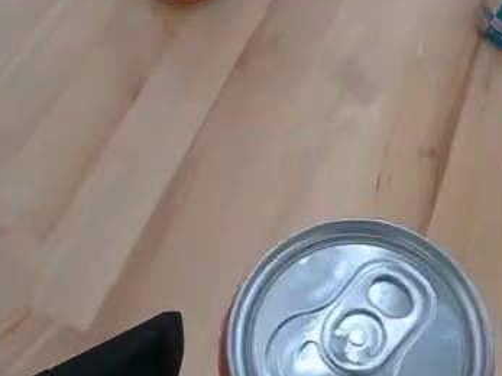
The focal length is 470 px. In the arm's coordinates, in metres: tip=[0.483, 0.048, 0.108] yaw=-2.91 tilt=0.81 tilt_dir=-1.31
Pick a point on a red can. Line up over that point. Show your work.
Red can: pixel (355, 363)
Where the gripper would land: (355, 326)
Offset right in the image ≈ -0.002 m
Offset up in the image ≈ -0.012 m
Image right, in the arm's axes = (cos(yaw), sin(yaw)) = (cos(-2.91), sin(-2.91)) = (-0.973, -0.230)
Image up, in the arm's axes = (-sin(yaw), cos(yaw)) = (0.230, -0.973)
Move = offset right × image right + offset up × image up = -0.002 × (-0.973, -0.230) + (-0.012) × (0.230, -0.973) = (-0.001, 0.012) m
Target = tip + move = (0.483, 0.048) + (-0.001, 0.012) = (0.482, 0.060) m
Distance to move = √((-0.001)² + 0.012²) = 0.012 m
Lined up already (within 0.02 m)? 0.012 < 0.02, so yes
